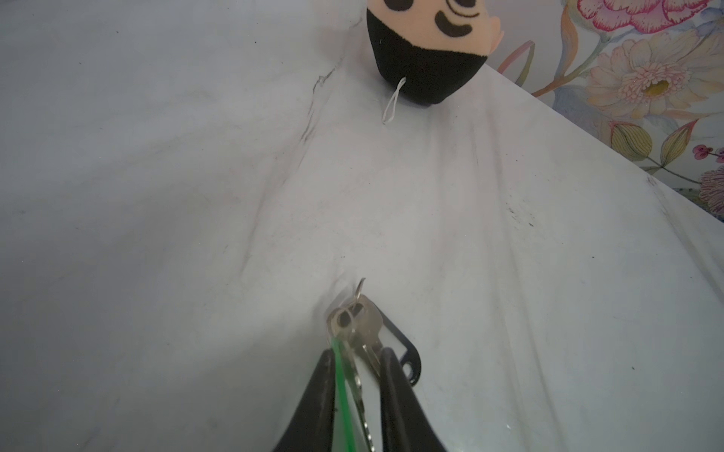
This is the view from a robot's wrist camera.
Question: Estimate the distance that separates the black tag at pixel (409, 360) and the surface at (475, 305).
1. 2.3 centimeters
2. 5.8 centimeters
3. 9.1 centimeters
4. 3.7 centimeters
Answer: 2

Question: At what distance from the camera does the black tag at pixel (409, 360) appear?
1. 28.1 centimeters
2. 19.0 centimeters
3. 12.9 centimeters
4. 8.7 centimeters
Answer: 3

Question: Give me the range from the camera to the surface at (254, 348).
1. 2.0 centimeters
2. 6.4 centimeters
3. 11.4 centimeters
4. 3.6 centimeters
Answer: 3

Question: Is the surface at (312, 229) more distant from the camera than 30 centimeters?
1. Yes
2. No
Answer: 2

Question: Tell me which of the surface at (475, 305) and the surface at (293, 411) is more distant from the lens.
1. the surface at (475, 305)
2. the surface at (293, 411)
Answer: 1

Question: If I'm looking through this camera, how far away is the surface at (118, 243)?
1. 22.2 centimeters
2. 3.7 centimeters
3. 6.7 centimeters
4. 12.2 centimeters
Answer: 4

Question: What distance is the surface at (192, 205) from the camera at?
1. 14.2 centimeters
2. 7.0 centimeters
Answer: 1

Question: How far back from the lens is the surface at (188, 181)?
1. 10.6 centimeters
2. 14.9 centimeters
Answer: 2

